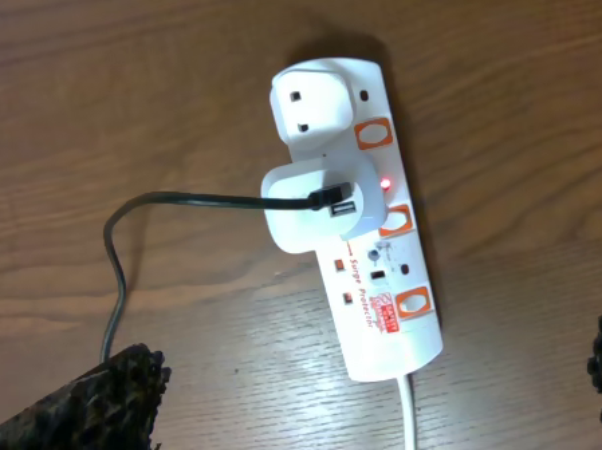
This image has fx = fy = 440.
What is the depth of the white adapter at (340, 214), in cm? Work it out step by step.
Physical size ≈ 20.5 cm
Edge pixels: (304, 62), (379, 379)
Apparent size = sqrt((379 - 304)^2 + (379 - 62)^2) = 326 px
Distance from the camera = focal length * physical size / apparent size = 440 * 20.5 / 326 = 27.7 cm
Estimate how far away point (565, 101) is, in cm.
27.4
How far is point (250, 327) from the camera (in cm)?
31.9
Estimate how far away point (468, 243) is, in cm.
29.2
